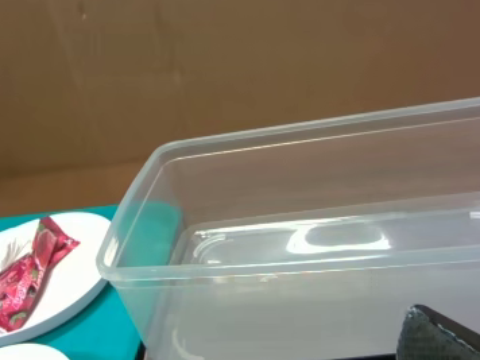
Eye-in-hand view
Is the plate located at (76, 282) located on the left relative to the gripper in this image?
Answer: yes
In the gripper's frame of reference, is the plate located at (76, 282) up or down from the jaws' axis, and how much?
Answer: Move the gripper 19.9 cm down.
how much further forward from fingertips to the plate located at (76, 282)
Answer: It's 25.6 cm.
